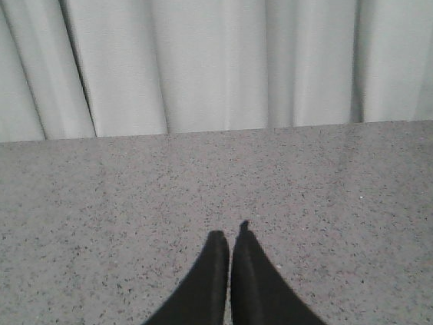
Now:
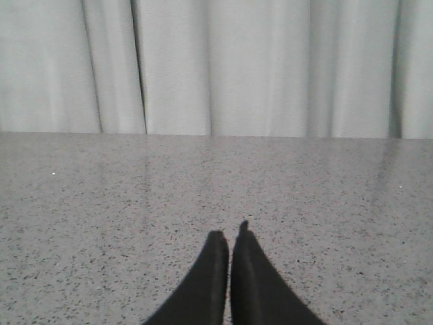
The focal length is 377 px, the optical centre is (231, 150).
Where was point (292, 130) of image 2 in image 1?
[252, 123]
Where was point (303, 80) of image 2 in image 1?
[261, 71]
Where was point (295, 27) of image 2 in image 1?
[249, 16]
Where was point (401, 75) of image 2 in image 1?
[363, 57]
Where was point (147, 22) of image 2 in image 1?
[79, 17]
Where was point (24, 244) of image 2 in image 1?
out of view
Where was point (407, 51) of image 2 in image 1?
[368, 32]
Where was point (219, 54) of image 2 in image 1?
[168, 45]
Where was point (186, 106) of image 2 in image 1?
[136, 106]
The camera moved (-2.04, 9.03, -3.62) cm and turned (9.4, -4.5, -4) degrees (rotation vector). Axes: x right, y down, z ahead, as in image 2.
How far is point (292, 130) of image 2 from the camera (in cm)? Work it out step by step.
In image 1: (252, 123)
Lens distortion: small
Without the rotation = (252, 123) rotated by (-9.4, 4.5, 4) degrees = (282, 188)
Shift in y = 188 - 130 = 58 px
Pixels from centre = 188 - 150 = 38 px
Depth = (focal length · move down - pixels from centre · move ahead) / shift = (377 · 9.03 - 38 · (-3.62)) / 58 = (3404.31 - (-137.56)) / 58 = 3541.87 / 58 = 61.1 cm
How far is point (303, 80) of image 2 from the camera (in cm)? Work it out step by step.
In image 1: (261, 71)
Lens distortion: small
Without the rotation = (261, 71) rotated by (-9.4, 4.5, 4) degrees = (293, 137)
Shift in y = 137 - 80 = 57 px
Pixels from centre = 137 - 150 = -13 px
Depth = (focal length · move down - pixels from centre · move ahead) / shift = (377 · 9.03 - (-13) · (-3.62)) / 57 = (3404.31 - 47.06) / 57 = 3357.25 / 57 = 58.9 cm
